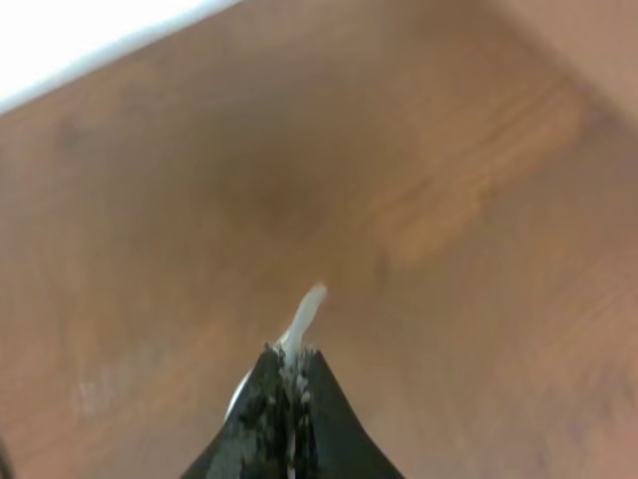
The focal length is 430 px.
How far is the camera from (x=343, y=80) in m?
0.43

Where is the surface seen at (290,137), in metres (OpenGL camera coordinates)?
(-0.027, 0.096, -0.405)

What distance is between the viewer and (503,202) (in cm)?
38.8

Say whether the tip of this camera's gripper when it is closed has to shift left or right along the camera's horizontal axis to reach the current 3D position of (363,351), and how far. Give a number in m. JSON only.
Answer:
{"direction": "right", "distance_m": 0.042}

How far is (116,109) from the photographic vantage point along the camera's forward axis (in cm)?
41.0

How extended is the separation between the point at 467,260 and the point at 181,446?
0.874ft

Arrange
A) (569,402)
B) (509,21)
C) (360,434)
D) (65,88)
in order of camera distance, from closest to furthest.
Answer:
(360,434)
(569,402)
(65,88)
(509,21)

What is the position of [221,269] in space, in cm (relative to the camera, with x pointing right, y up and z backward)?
(-8.2, -2.5, -35.6)

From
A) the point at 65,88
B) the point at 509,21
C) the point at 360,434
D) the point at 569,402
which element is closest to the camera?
the point at 360,434

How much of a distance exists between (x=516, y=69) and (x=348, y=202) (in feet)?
0.74

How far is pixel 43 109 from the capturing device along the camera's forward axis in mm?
406

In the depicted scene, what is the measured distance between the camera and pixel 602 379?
0.34 meters

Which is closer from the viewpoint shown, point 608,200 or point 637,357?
point 637,357

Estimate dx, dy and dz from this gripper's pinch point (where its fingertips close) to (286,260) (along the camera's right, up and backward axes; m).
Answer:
(-0.020, 0.017, -0.266)

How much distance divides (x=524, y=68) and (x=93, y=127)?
429 millimetres

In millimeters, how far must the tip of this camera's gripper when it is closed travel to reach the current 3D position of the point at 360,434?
33

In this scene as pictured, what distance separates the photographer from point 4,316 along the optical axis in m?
0.33

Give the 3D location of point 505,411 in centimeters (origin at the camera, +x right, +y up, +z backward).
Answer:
(13.6, -12.6, -32.6)

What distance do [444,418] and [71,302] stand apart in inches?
12.07

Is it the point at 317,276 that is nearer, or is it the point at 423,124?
the point at 317,276

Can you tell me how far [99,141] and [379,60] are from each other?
0.29 m

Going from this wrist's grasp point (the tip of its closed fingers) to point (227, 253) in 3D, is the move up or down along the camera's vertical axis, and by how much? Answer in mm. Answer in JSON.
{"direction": "up", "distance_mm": 23}

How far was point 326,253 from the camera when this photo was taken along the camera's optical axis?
36.4cm

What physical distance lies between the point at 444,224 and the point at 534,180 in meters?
0.10

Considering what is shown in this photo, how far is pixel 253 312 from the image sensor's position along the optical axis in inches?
13.55

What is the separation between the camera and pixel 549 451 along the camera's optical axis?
0.32m

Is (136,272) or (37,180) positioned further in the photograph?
(37,180)
